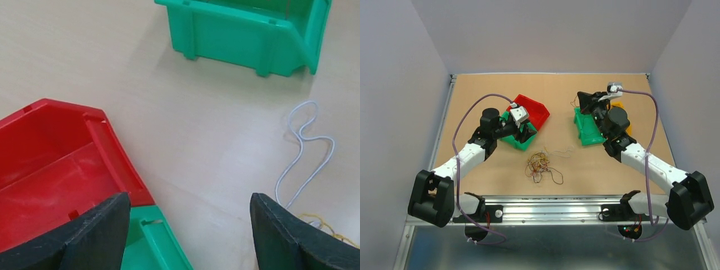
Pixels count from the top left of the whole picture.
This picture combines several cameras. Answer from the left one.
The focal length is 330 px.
(1) quick q: the red bin at pixel (x=34, y=184) under 60 cm from the cam?
A) No B) Yes
Solution: B) Yes
(2) What's the camera depth reading for the spot at pixel (x=193, y=174)?
A) 32.9 cm B) 17.6 cm C) 9.5 cm
Solution: A) 32.9 cm
(3) So how far away from us is the spot at pixel (x=346, y=112) in this picture?
A) 16.1 cm B) 75.1 cm C) 162.3 cm D) 34.8 cm
Solution: D) 34.8 cm
(4) What's the camera's distance to the spot at pixel (x=99, y=27)?
A) 68.8 cm B) 44.6 cm
Solution: B) 44.6 cm
(5) distance camera the spot at pixel (x=290, y=66)
A) 36.0 cm B) 78.5 cm
Solution: A) 36.0 cm
(6) Estimate depth: the spot at pixel (x=16, y=219).
A) 18.4 cm B) 56.1 cm C) 32.1 cm
Solution: C) 32.1 cm
(7) What is the depth value of the spot at pixel (x=97, y=248)?
A) 6.9 cm B) 10.1 cm
Solution: B) 10.1 cm
(8) Guess how far the spot at pixel (x=102, y=214) is from the lens.
A) 6.8 cm B) 11.2 cm
Solution: B) 11.2 cm
